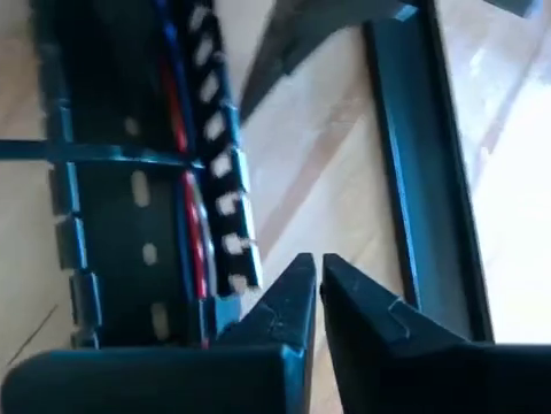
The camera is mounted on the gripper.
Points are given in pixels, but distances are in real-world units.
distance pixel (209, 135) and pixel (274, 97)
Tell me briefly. It's about 1.8 inches.
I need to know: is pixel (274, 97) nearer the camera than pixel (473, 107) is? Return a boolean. true
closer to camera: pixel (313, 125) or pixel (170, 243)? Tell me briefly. It looks like pixel (170, 243) is nearer.
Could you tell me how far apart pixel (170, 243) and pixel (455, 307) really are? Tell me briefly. Approximately 6.1 inches.
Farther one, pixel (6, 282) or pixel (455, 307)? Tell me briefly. Pixel (455, 307), it's more distant.
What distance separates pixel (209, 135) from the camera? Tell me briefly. Close to 5.7 inches.
